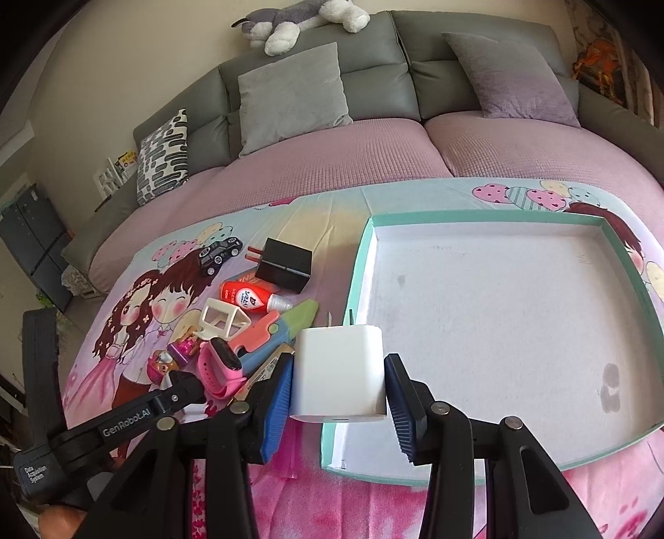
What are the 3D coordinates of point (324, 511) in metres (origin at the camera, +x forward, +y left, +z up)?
(0.122, 0.008, -0.144)

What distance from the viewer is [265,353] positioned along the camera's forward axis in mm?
210

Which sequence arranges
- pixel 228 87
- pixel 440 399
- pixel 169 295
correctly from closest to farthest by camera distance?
pixel 440 399 < pixel 169 295 < pixel 228 87

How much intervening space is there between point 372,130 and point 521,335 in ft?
2.112

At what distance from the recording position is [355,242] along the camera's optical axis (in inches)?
11.18

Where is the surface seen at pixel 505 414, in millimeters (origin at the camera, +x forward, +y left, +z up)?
(129, -113, -82)

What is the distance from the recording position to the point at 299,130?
692 millimetres

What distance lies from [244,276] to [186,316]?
10.6 cm

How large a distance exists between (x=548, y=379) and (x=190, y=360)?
0.321 metres

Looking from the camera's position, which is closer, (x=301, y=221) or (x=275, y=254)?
(x=275, y=254)

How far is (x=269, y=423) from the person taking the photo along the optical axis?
7.3 centimetres

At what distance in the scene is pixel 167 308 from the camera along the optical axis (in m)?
0.311

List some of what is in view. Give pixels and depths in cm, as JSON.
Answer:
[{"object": "tray", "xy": [356, 290], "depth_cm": 21.0}, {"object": "sofa", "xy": [373, 74], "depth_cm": 66.4}]

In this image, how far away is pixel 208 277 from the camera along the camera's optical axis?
1.066ft

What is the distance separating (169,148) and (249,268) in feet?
3.297

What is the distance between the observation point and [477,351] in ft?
0.543

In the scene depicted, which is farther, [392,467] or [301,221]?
[301,221]

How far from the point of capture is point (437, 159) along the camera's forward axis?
0.446 m
